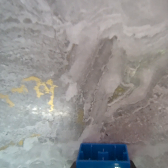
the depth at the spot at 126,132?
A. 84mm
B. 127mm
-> A
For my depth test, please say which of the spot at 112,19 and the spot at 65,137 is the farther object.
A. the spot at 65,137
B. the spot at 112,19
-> A
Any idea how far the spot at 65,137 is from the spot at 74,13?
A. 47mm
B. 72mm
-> B
